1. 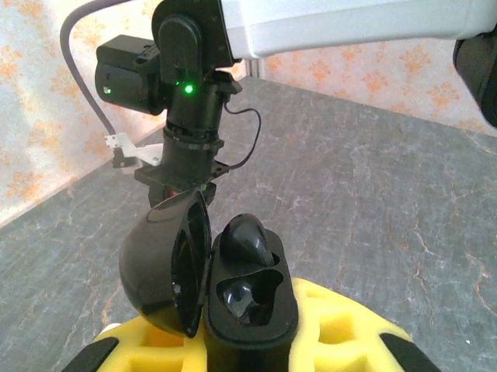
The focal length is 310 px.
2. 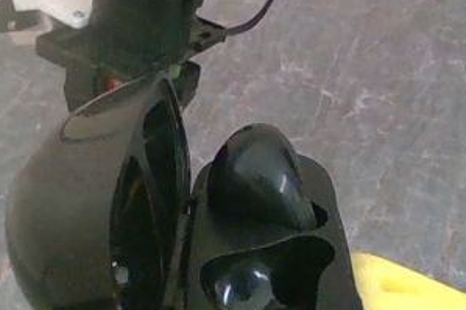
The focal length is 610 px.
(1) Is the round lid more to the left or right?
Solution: left
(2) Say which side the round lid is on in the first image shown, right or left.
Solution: left
